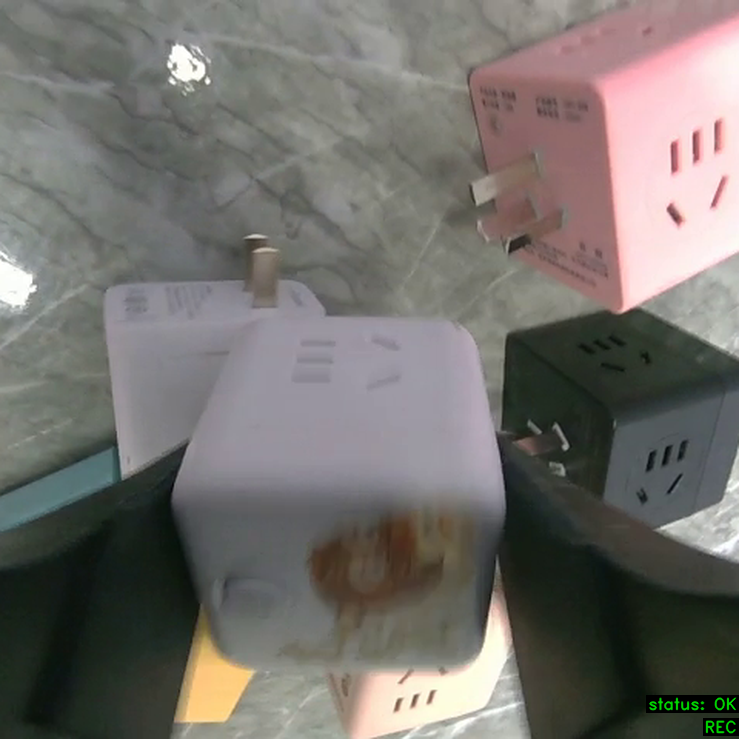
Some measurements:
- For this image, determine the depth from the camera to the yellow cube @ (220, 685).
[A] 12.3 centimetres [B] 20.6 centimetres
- B
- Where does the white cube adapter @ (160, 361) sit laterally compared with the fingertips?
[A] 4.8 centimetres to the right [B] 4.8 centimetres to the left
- B
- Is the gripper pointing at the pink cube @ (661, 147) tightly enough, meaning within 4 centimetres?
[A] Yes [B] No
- B
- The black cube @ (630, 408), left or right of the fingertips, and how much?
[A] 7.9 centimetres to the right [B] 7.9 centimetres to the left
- A
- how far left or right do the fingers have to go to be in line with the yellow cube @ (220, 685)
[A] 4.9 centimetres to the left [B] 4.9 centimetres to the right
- A
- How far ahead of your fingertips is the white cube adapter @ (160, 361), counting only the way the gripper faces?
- 1.4 centimetres
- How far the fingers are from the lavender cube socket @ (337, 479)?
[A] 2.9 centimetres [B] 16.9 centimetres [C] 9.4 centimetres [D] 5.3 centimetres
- D
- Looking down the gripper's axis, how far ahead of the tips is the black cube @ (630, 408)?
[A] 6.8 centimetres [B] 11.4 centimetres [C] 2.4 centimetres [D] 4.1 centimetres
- C
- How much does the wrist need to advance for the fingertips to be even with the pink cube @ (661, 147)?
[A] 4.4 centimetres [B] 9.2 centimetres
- A
